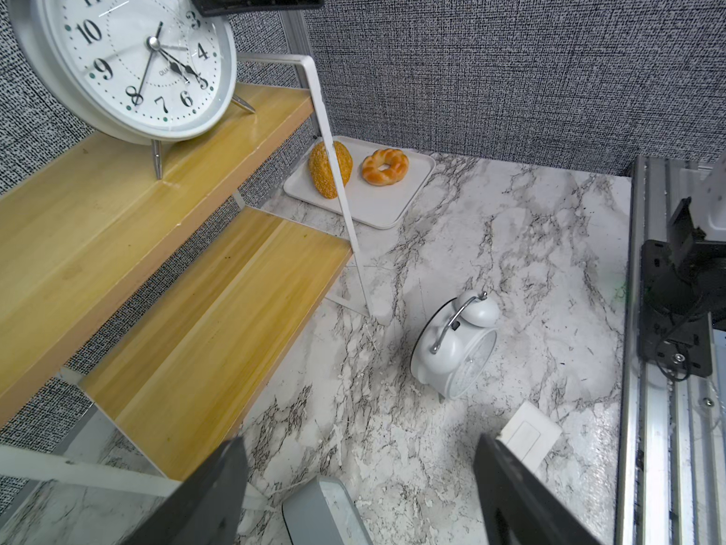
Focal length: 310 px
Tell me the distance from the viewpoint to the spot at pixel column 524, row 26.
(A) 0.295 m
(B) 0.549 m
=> B
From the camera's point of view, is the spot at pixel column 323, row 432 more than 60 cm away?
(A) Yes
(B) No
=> B
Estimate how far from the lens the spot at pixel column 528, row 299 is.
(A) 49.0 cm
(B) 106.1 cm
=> A
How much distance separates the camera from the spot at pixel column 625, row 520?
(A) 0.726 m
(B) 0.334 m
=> B
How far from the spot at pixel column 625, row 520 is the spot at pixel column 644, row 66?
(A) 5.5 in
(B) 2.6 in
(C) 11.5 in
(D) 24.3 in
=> D
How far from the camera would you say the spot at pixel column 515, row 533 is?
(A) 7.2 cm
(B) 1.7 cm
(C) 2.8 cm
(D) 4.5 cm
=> A
